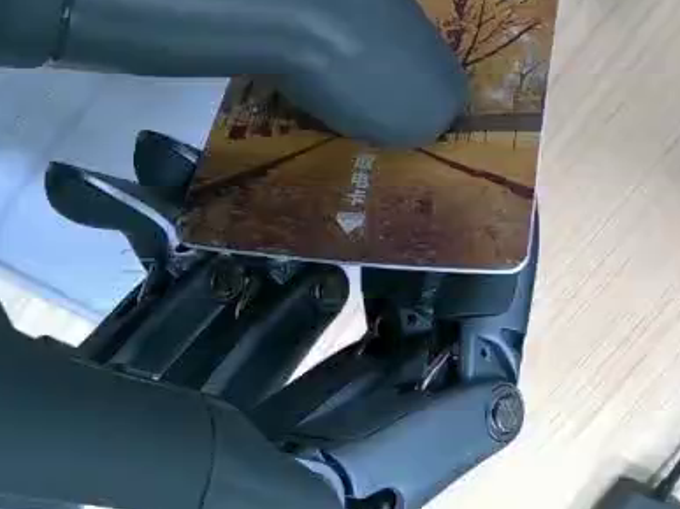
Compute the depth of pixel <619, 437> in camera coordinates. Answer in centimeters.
35.3

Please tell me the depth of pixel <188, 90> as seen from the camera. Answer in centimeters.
21.0

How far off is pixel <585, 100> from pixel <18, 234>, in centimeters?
18.5

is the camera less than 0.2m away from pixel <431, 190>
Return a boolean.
True

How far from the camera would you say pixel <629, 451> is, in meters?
0.362

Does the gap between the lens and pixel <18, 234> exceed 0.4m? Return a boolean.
False

